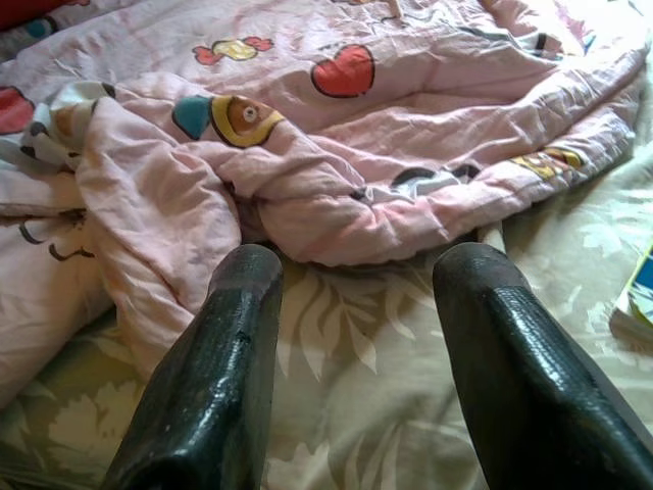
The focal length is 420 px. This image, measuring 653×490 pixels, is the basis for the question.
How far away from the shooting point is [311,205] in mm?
286

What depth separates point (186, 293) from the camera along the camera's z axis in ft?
0.801

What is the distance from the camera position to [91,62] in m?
0.507

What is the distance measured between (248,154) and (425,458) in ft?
0.769

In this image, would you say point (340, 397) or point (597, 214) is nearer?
point (340, 397)

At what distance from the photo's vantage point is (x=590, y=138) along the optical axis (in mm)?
400

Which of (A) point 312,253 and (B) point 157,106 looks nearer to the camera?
(A) point 312,253

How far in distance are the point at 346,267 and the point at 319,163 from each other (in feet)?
0.269

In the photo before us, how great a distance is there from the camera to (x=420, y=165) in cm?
37.9

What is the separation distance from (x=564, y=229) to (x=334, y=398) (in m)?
0.248

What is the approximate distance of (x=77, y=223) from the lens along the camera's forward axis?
1.077 ft

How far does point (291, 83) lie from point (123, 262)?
258 millimetres

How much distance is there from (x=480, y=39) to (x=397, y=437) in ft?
1.310

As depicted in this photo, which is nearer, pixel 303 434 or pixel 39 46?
pixel 303 434

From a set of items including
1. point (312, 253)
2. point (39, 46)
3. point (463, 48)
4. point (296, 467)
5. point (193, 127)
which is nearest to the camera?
point (296, 467)

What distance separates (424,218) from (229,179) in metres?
0.147

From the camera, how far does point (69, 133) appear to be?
0.337 meters

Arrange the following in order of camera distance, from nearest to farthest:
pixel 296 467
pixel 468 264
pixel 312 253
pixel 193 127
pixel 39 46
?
pixel 468 264
pixel 296 467
pixel 312 253
pixel 193 127
pixel 39 46

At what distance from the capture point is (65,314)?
0.278 meters

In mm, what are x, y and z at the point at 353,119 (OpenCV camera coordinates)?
(28, -128, 417)

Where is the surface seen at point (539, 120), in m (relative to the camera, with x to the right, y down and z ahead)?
(0.204, -0.119, 0.388)

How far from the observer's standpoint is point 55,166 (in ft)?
1.169

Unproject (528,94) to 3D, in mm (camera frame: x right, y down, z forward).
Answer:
(205, -154, 412)
